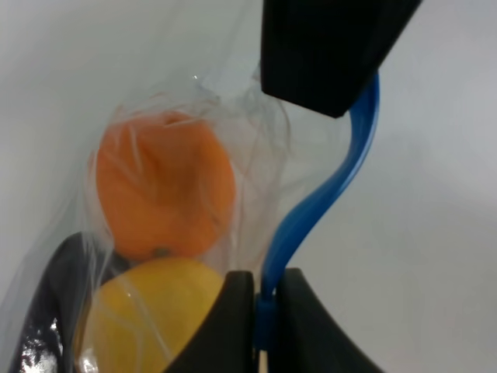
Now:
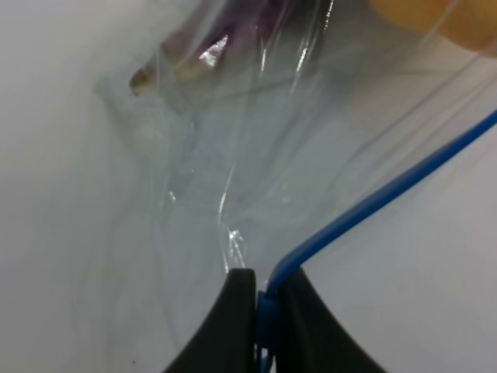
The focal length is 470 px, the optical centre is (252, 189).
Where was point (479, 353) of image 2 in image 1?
out of view
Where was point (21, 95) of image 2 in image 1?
out of view
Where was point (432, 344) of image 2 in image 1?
out of view
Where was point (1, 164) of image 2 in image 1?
out of view
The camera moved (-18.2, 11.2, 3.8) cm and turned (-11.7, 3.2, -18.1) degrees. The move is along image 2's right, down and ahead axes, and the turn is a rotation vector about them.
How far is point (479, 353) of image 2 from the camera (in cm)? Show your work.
Same point in image 1: out of view, so can't triangulate
Depth ≈ 18.5 cm
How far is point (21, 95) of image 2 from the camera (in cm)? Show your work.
Same point in image 1: out of view, so can't triangulate
Depth ≈ 26.4 cm
